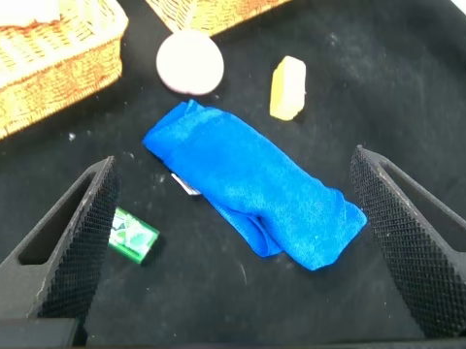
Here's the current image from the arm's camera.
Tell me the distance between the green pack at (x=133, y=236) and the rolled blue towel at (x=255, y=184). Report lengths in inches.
4.3
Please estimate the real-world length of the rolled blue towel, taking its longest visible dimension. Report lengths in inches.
7.8
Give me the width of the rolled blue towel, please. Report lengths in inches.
3.2
